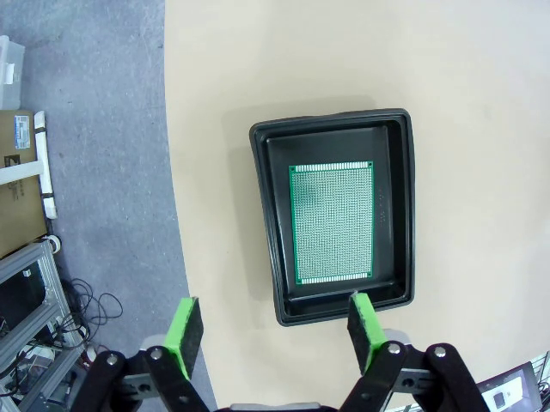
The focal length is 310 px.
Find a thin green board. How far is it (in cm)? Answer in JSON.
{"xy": [331, 193], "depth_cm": 28.4}
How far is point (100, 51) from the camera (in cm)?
98.5
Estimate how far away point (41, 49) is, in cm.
95.5
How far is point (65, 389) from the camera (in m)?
1.350
